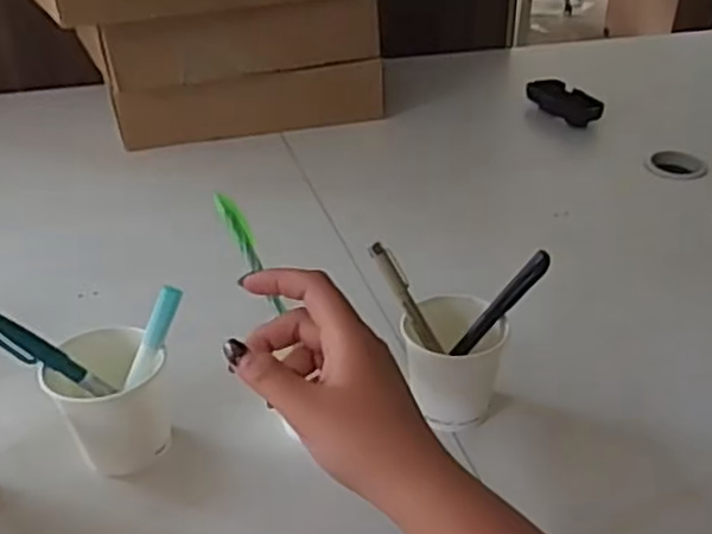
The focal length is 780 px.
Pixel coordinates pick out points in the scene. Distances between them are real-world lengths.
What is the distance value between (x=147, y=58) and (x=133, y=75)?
2.2 centimetres

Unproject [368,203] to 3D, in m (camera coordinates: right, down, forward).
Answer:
(0.021, -0.073, 0.966)

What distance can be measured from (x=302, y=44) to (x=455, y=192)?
0.821 ft

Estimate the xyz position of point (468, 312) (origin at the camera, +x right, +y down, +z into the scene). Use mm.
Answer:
(79, 33, 533)

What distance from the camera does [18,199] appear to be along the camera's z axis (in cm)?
78.9

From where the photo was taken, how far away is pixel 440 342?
0.525 metres

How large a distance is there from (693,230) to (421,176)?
1.079 feet

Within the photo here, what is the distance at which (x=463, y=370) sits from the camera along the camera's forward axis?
512 mm

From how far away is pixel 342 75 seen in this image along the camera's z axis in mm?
933

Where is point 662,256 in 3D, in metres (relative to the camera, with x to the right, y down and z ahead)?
(0.349, -0.011, 0.855)

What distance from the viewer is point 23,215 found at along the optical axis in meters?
0.766

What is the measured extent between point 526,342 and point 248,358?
0.412 metres

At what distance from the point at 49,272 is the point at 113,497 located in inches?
10.71

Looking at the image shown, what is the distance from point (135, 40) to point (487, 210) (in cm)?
43.4

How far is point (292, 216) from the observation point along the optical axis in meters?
0.782

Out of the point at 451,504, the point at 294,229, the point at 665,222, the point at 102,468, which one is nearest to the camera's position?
the point at 451,504

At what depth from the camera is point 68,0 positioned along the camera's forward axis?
30.13 inches

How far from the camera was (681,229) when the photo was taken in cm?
84.7

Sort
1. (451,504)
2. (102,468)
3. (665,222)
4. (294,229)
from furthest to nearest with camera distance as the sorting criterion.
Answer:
(665,222)
(294,229)
(102,468)
(451,504)

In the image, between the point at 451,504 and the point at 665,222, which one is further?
the point at 665,222

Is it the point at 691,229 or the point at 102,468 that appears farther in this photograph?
the point at 691,229

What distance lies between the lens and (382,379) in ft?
1.240
